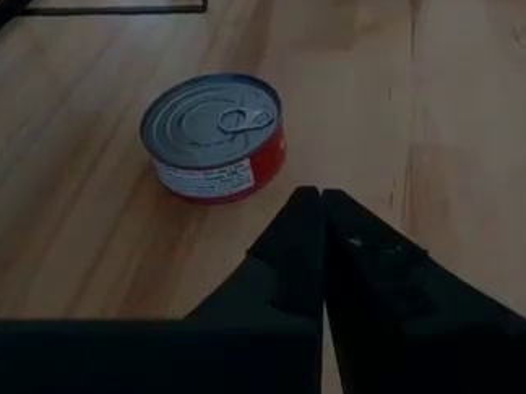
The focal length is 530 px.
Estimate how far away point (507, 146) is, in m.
0.31
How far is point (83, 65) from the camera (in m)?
0.43
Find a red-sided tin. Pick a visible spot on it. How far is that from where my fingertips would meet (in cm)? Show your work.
Where the fingertips would meet: pixel (327, 217), depth ~ 11.0 cm
Red-sided tin: pixel (215, 135), depth ~ 30.5 cm
Ahead = object depth - fingertip depth = 30.5 - 11.0 = 19.5 cm
Right of the fingertips ~ -4.7 cm
Down from the fingertips ~ -1.3 cm
Distance = sqrt(ahead**2 + right**2 + down**2) = sqrt(19.5**2 + (-4.7)**2 + (-1.3)**2) = 20.1 cm
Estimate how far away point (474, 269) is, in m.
0.25
